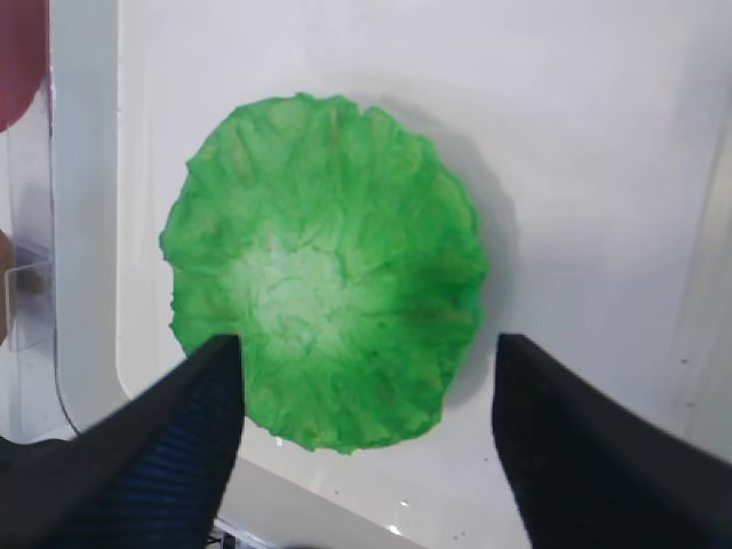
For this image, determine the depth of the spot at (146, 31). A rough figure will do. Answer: 226 mm.
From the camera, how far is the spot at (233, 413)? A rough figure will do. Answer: 114 mm.
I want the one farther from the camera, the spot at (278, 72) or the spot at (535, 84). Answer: The spot at (278, 72).
